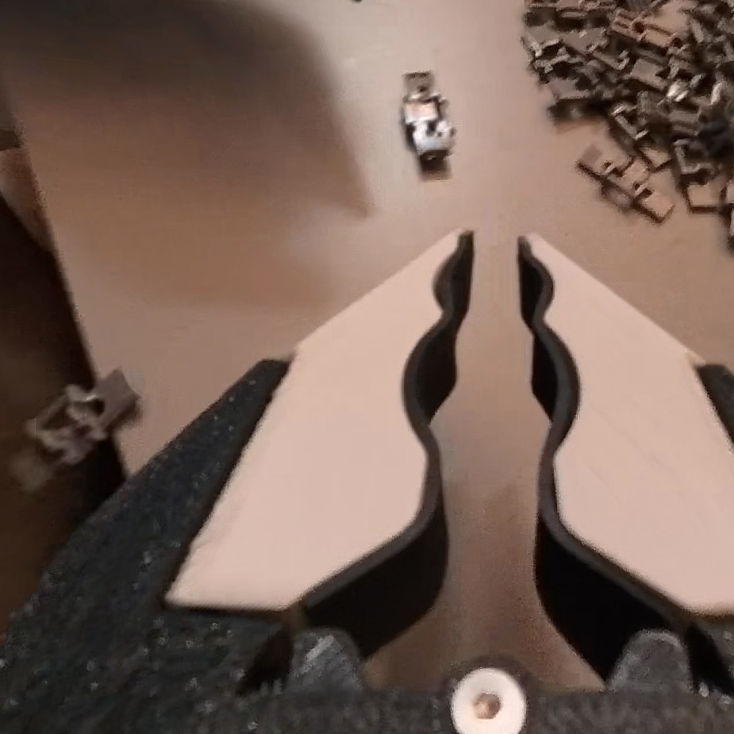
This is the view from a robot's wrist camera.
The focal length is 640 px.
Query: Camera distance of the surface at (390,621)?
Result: 7.6 centimeters.
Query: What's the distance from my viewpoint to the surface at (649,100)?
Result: 21.2 centimeters.
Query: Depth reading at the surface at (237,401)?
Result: 9.5 centimeters.
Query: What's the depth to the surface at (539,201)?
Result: 21.3 centimeters.
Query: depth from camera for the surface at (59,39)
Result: 24.2 centimeters.
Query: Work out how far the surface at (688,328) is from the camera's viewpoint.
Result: 19.4 centimeters.
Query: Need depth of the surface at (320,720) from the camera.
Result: 5.6 centimeters.
